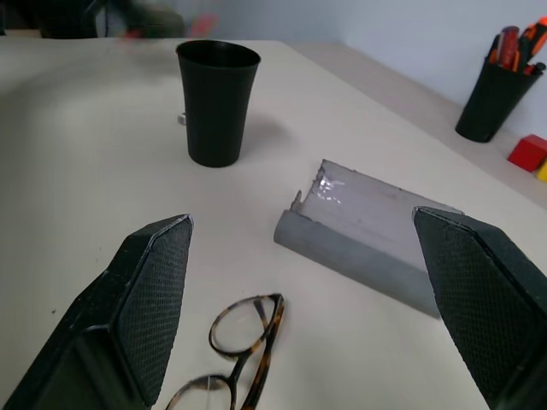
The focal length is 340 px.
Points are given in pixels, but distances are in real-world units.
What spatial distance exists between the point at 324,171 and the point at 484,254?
294 millimetres

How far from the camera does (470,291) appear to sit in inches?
2.90

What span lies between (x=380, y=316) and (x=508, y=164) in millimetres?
400

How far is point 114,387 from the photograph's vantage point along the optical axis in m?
0.06

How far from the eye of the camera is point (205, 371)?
207 mm

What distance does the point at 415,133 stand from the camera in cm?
53.8

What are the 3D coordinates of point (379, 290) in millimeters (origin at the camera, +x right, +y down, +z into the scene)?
(89, 70, 276)

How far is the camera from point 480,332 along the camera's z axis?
0.07 meters

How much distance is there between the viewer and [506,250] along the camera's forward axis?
68mm

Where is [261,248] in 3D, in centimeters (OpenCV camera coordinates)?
(-0.8, 3.7, 29.4)

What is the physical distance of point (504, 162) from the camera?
1.681ft

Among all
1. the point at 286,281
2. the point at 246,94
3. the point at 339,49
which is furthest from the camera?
the point at 339,49

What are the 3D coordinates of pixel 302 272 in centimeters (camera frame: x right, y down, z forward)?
(2.6, 5.6, 28.0)

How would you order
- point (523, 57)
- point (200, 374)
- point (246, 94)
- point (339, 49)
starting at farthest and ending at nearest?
point (339, 49) > point (523, 57) > point (246, 94) > point (200, 374)

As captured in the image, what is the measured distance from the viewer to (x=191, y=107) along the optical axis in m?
0.33

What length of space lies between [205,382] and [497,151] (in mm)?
557

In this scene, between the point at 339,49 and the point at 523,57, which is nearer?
the point at 523,57

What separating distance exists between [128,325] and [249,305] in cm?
19.6

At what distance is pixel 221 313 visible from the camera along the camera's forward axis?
23.9cm

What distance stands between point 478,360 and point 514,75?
21.68 inches

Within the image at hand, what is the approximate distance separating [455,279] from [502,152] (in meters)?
0.57

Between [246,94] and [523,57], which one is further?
[523,57]
